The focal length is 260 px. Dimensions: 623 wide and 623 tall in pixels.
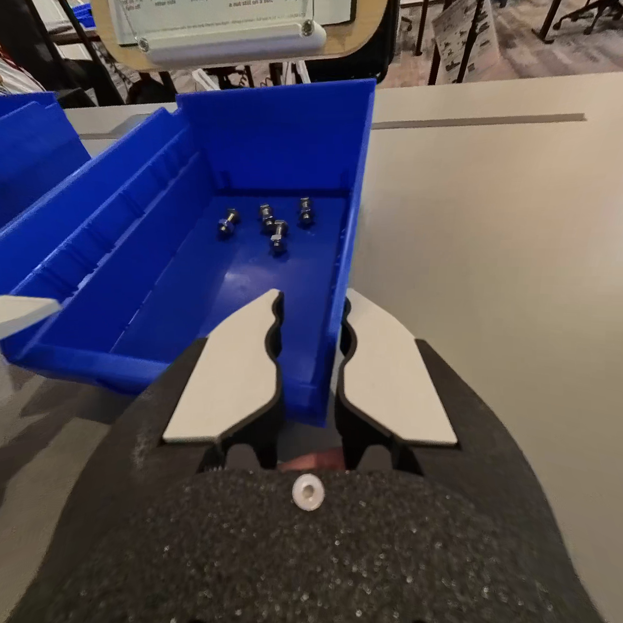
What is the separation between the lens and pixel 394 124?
417 mm

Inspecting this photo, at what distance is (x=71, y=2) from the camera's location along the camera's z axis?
220.1 centimetres

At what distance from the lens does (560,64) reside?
91.69 inches

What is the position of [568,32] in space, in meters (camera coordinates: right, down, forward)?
(2.769, -2.999, 2.811)

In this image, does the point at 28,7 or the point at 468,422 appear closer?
the point at 468,422

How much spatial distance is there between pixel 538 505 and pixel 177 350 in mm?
224

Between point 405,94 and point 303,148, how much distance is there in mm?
342

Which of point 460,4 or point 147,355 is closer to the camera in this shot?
point 147,355

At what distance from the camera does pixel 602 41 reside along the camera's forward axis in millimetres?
2545

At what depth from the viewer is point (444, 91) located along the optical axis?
468 millimetres

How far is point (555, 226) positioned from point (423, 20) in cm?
431.8

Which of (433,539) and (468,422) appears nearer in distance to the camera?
(433,539)

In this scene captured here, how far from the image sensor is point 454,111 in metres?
0.418

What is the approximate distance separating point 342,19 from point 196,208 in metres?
0.248

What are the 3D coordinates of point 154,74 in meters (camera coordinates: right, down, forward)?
(-1.684, -2.548, 2.806)

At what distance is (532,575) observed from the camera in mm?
40

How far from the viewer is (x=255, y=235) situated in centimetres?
29.0
